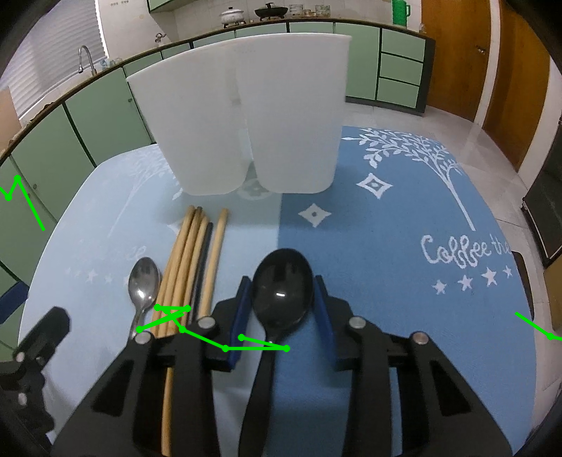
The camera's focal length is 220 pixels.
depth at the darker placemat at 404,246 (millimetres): 138
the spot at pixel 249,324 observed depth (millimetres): 117
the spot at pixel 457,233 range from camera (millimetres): 138
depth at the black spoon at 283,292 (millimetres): 105
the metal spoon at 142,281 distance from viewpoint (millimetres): 128
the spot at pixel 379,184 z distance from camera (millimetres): 178
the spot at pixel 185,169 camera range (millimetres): 165
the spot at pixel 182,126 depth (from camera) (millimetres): 128
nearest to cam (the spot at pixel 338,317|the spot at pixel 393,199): spot at pixel 338,317
